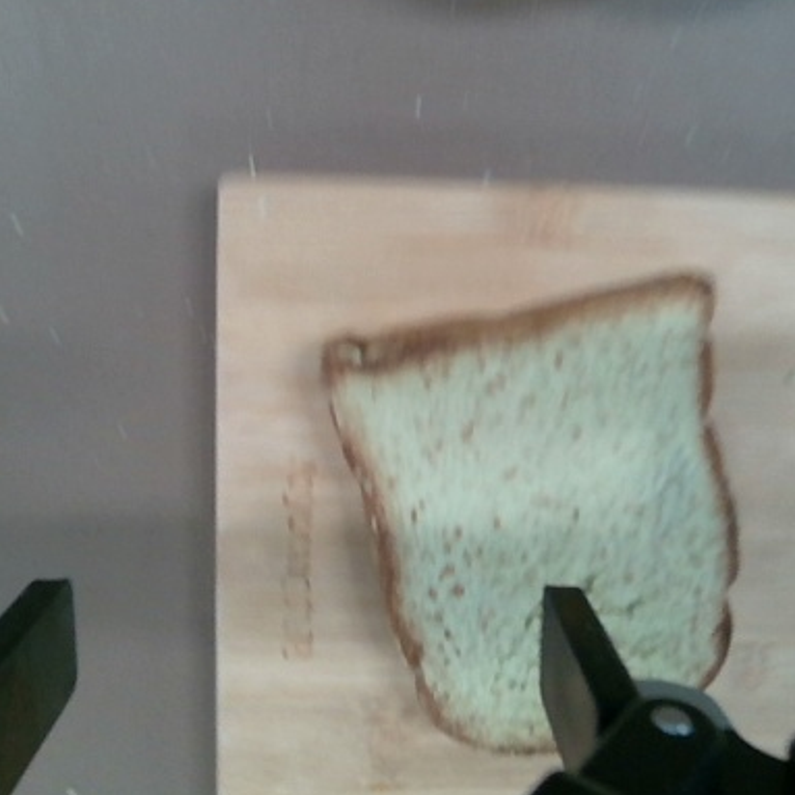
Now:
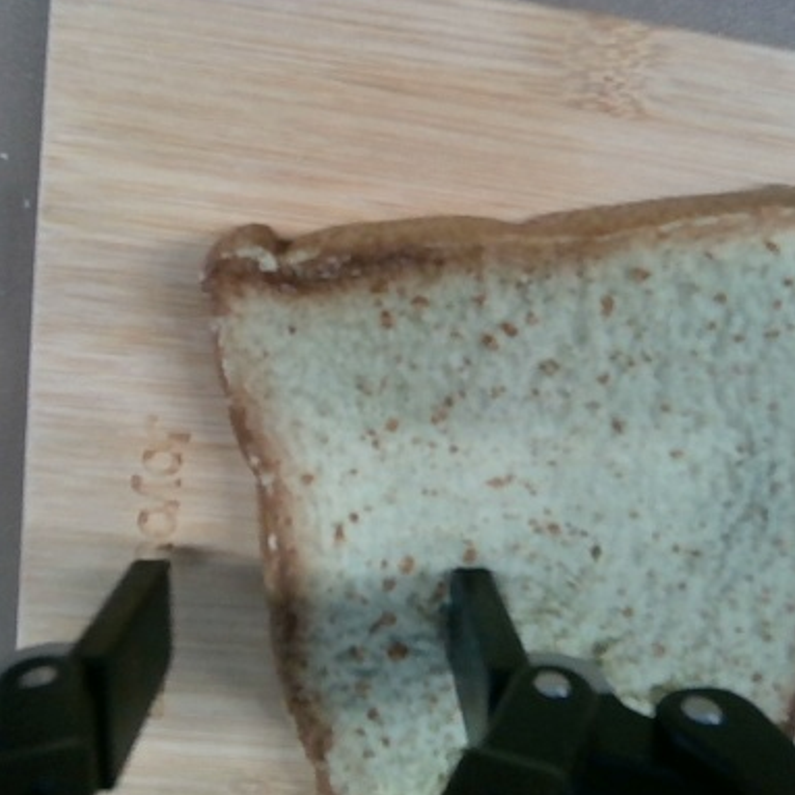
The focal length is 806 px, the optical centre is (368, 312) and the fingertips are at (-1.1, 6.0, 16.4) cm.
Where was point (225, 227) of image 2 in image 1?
[327, 337]
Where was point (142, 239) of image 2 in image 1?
[278, 350]
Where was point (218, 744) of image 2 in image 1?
[349, 674]
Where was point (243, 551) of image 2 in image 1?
[354, 535]
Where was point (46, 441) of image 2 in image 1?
[228, 477]
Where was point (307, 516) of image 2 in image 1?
[394, 507]
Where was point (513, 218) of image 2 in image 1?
[499, 311]
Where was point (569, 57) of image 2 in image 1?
[522, 212]
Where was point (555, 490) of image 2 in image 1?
[543, 478]
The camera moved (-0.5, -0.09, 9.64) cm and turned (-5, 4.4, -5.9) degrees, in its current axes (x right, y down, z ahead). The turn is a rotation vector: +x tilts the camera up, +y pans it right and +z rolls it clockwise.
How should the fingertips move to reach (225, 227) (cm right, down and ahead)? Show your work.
Match in image 1: (327, 337)
Lens distortion: small
Corrected for the turn = (327, 337) rotated by (5, -4.4, 5.9) degrees = (266, 259)
Disparity in x = 266 - 225 = 41 px
Pixels from centre = 266 - 368 = -102 px
Depth = (focal length * move right - pixels from centre * move ahead) / disparity = (806 * (-0.5) - (-102) * 9.64) / 41 = (-403 - (-983.28)) / 41 = 580.28 / 41 = 14.2 cm
Right of the camera = (x - centre x) * depth / focal length = (225 - 368) * 14.2 / 806 = -2.5 cm
Down from the camera = (y - centre y) * depth / focal length = (227 - 312) * 14.2 / 806 = -1.5 cm
Offset = (right, down, depth) - fingertips = (-2.5, -1.5, 14.2) - (-1.1, 6.0, 16.4) = (-1.4, -7.5, -2.2) cm
Between the fingers? no
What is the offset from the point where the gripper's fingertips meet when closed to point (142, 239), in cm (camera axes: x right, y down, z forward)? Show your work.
Match in image 1: (278, 350)
Lens distortion: small
Corrected for the turn = (278, 350) rotated by (5, -4.4, 5.9) degrees = (215, 267)
Disparity in x = 215 - 142 = 73 px
Pixels from centre = 215 - 368 = -153 px
Depth = (focal length * move right - pixels from centre * move ahead) / disparity = (806 * (-0.5) - (-153) * 9.64) / 73 = (-403 - (-1474.92)) / 73 = 1071.92 / 73 = 14.7 cm
Right of the camera = (x - centre x) * depth / focal length = (142 - 368) * 14.7 / 806 = -4.1 cm
Down from the camera = (y - centre y) * depth / focal length = (239 - 312) * 14.7 / 806 = -1.3 cm
Offset = (right, down, depth) - fingertips = (-4.1, -1.3, 14.7) - (-1.1, 6.0, 16.4) = (-3.0, -7.3, -1.7) cm
Between the fingers? no
